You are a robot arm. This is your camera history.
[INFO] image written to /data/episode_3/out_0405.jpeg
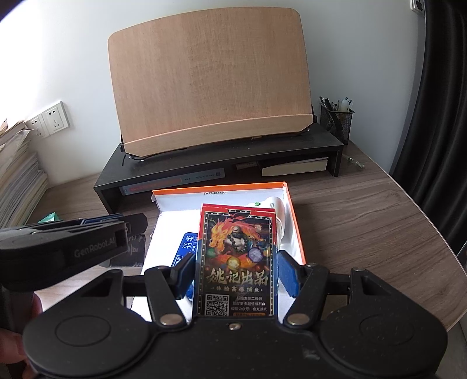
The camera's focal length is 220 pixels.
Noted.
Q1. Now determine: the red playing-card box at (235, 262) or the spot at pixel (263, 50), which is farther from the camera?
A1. The spot at pixel (263, 50), it's more distant.

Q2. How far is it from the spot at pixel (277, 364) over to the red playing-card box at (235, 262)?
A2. They're about 91 mm apart.

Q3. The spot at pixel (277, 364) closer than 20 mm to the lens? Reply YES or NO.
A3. NO

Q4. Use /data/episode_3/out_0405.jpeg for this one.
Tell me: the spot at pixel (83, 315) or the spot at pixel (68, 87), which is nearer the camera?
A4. The nearer one is the spot at pixel (83, 315).

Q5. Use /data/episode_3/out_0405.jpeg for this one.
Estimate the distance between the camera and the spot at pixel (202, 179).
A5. It's 451 mm away.

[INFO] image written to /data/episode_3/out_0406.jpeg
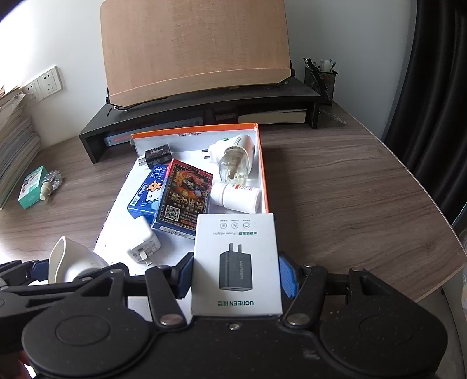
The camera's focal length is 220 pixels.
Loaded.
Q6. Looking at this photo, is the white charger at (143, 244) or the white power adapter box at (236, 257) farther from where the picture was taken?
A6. The more distant is the white charger.

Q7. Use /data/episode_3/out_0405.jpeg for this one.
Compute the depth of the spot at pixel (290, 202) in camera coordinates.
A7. Looks like 310 mm.

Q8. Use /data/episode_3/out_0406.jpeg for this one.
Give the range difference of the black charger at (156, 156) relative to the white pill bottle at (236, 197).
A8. It's 86 mm deeper.

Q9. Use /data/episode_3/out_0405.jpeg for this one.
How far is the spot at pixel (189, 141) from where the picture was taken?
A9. That's 393 mm.

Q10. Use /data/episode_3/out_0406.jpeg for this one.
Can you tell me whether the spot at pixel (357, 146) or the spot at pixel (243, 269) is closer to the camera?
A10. Going with the spot at pixel (243, 269).

